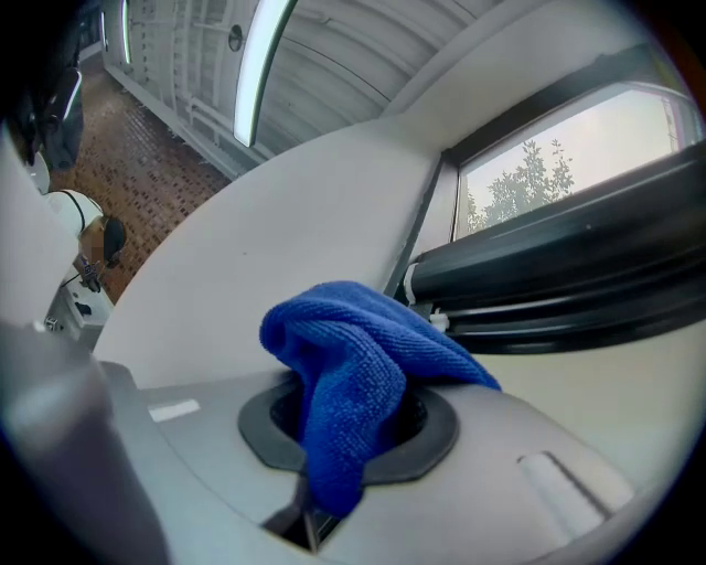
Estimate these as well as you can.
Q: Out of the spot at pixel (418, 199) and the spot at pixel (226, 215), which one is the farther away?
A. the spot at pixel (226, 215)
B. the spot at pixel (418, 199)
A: B. the spot at pixel (418, 199)
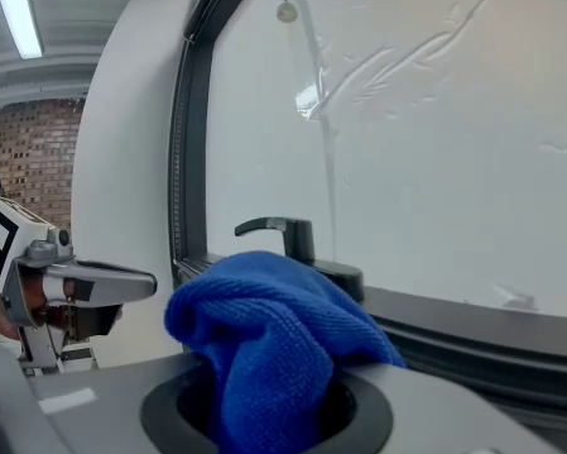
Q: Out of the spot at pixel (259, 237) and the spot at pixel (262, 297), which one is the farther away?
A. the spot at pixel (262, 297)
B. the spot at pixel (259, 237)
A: B. the spot at pixel (259, 237)
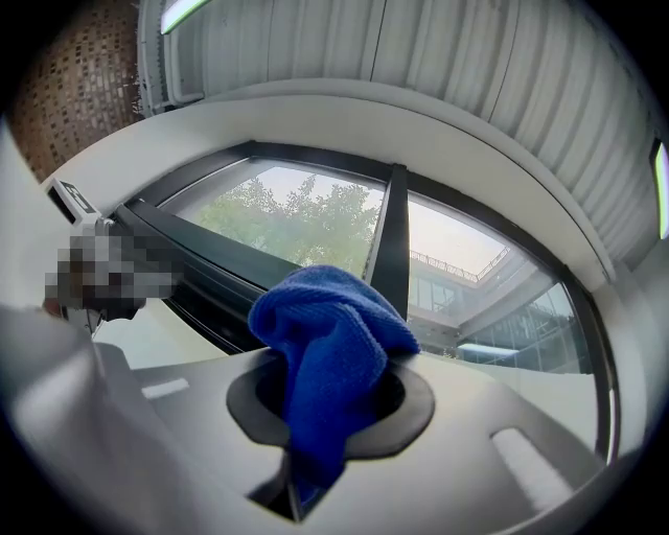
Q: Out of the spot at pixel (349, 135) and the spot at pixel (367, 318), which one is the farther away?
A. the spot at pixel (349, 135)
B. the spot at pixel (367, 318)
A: A. the spot at pixel (349, 135)
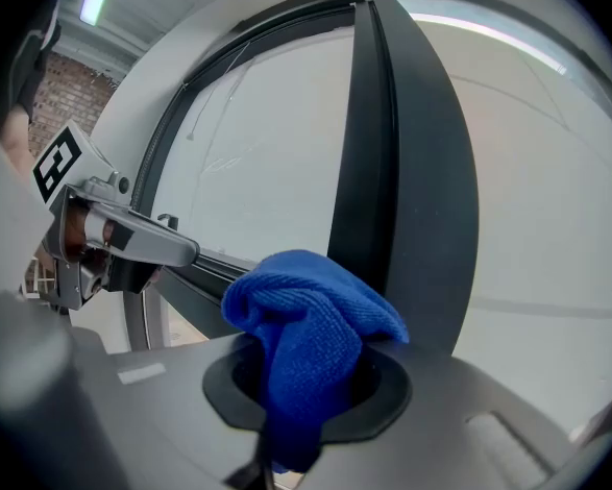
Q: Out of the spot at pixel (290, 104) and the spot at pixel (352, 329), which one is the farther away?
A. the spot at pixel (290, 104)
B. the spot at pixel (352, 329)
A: A. the spot at pixel (290, 104)
